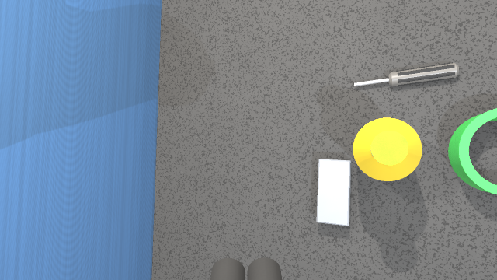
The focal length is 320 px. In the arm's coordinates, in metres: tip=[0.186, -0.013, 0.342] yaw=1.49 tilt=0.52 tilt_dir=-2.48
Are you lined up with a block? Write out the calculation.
Block: pixel (334, 191)
Going straight down, the gripper lands at: (328, 196)
Offset right in the image ≈ 0.007 m
Offset up in the image ≈ 0.007 m
Image right, in the arm's axes = (cos(yaw), sin(yaw)) = (cos(1.49), sin(1.49)) = (0.081, 0.997)
Image up, in the arm's axes = (-sin(yaw), cos(yaw)) = (-0.997, 0.081)
Move = offset right × image right + offset up × image up = 0.007 × (0.081, 0.997) + 0.007 × (-0.997, 0.081) = (-0.006, 0.008) m
Goal = tip + move = (0.186, -0.013) + (-0.006, 0.008) = (0.180, -0.005) m
Length of the move = √((-0.006)² + 0.008²) = 0.010 m
Lined up (within 0.02 m)? 0.010 < 0.02, so yes
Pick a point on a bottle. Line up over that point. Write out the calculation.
Bottle: pixel (387, 149)
Going straight down, the gripper lands at: (328, 196)
Offset right in the image ≈ 0.066 m
Offset up in the image ≈ 0.056 m
Image right, in the arm's axes = (cos(yaw), sin(yaw)) = (cos(1.49), sin(1.49)) = (0.081, 0.997)
Image up, in the arm's axes = (-sin(yaw), cos(yaw)) = (-0.997, 0.081)
Move = offset right × image right + offset up × image up = 0.066 × (0.081, 0.997) + 0.056 × (-0.997, 0.081) = (-0.050, 0.070) m
Goal = tip + move = (0.186, -0.013) + (-0.050, 0.070) = (0.136, 0.057) m
Length of the move = √((-0.050)² + 0.070²) = 0.086 m
Lined up before moving (within 0.02 m)? 0.086 ≥ 0.02, so no
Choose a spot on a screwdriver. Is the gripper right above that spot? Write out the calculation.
Screwdriver: pixel (418, 75)
Going straight down, the gripper lands at: (328, 196)
Offset right in the image ≈ 0.110 m
Offset up in the image ≈ 0.151 m
Image right, in the arm's axes = (cos(yaw), sin(yaw)) = (cos(1.49), sin(1.49)) = (0.081, 0.997)
Image up, in the arm's axes = (-sin(yaw), cos(yaw)) = (-0.997, 0.081)
Move = offset right × image right + offset up × image up = 0.110 × (0.081, 0.997) + 0.151 × (-0.997, 0.081) = (-0.142, 0.122) m
Goal = tip + move = (0.186, -0.013) + (-0.142, 0.122) = (0.044, 0.109) m
Length of the move = √((-0.142)² + 0.122²) = 0.187 m
Lined up (within 0.02 m)? 0.187 ≥ 0.02, so no
